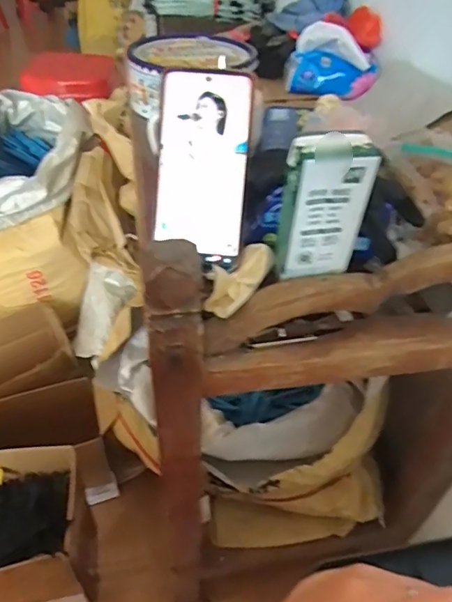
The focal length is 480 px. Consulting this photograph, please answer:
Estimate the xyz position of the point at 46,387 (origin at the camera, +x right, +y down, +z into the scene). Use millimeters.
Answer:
(-351, 170, 930)

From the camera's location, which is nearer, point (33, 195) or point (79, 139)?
point (33, 195)

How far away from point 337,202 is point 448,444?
40.3 centimetres

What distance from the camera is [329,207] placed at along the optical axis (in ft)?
1.186

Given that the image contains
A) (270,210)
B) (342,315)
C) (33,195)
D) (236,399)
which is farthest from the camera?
(33,195)

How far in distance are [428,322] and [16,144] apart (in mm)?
1126

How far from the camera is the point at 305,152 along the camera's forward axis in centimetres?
33.3

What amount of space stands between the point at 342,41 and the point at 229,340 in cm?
59.6

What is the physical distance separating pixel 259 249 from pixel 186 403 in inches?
6.13

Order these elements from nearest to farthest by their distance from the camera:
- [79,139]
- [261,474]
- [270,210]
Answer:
[270,210] < [261,474] < [79,139]

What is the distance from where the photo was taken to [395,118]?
680mm

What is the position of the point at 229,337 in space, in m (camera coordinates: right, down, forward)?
(0.003, 0.032, 0.411)

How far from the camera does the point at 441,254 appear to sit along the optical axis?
0.399 meters

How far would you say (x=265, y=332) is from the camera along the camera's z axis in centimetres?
44.5

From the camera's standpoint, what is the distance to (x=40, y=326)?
107.8cm

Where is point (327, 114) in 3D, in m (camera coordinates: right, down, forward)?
(0.108, -0.198, 0.506)

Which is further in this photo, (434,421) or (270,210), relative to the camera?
(434,421)

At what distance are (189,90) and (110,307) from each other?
24.82 inches

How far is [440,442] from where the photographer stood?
1.992 feet

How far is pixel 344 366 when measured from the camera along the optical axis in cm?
44.1

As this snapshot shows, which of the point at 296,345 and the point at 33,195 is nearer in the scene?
the point at 296,345

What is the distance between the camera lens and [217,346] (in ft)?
1.368

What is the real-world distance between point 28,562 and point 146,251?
1.282 ft
